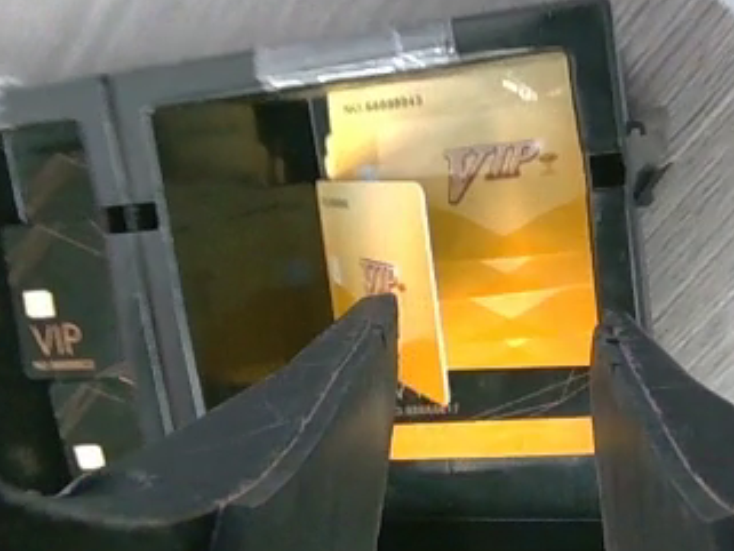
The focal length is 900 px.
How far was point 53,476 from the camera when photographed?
343mm

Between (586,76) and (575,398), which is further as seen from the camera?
(575,398)

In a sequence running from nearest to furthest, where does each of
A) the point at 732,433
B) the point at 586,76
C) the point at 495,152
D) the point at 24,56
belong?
1. the point at 732,433
2. the point at 586,76
3. the point at 495,152
4. the point at 24,56

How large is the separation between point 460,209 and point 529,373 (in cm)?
5.2

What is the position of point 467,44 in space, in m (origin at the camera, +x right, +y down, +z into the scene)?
(0.021, -0.047, 0.180)

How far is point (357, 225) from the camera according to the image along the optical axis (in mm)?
251

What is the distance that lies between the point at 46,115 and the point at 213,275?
0.182 ft

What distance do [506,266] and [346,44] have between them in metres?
0.089

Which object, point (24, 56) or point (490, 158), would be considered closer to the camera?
point (490, 158)

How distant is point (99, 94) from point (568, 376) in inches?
5.73

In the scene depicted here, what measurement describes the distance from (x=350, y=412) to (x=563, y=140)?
15.2 cm

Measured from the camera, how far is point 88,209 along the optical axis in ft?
1.034

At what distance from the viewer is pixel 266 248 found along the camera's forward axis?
0.258 m

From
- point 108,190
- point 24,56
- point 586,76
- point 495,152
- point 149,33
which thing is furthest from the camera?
point 24,56

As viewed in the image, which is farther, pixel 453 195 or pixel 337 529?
pixel 453 195

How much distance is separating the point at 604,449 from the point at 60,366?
250mm

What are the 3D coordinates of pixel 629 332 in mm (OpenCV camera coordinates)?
(38, 8, 125)

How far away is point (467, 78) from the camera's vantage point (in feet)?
0.813

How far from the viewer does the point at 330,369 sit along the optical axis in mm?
113

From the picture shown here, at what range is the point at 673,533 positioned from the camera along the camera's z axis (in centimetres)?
7.5

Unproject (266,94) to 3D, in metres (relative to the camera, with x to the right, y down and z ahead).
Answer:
(-0.022, -0.041, 0.208)

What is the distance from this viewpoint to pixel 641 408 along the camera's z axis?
9.6 centimetres

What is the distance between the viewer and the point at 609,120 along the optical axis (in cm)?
17.2
